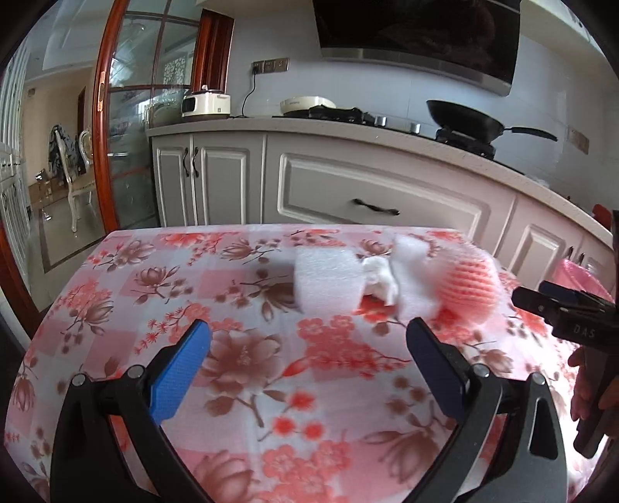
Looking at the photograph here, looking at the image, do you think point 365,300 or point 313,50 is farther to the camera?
point 313,50

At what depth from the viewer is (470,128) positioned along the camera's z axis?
554mm

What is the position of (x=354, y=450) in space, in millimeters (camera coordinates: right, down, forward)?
(32, 139, 125)

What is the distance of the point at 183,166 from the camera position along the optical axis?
89.0 cm

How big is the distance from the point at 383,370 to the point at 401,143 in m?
0.499

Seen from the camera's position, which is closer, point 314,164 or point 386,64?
point 314,164

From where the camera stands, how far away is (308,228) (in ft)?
1.404

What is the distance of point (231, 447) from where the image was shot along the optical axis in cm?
11.8

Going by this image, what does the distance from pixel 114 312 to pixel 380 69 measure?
1274 millimetres

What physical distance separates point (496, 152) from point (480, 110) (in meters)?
0.205

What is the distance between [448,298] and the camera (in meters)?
0.236

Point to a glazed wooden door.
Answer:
[127, 127]

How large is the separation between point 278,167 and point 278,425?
2.256ft

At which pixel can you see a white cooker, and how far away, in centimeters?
[205, 104], 97.1 centimeters

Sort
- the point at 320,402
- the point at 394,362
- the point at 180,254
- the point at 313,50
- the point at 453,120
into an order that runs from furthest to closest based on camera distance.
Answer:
the point at 313,50 → the point at 453,120 → the point at 180,254 → the point at 394,362 → the point at 320,402

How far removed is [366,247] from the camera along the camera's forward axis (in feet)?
1.278

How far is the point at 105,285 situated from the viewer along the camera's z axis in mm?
232

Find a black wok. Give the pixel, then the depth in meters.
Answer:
(468, 120), 0.530 meters

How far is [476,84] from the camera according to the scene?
0.647m

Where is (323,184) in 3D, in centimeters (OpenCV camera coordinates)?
(4.2, -19.9, 66.2)

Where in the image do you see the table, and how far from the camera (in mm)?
(116,294), 224 mm
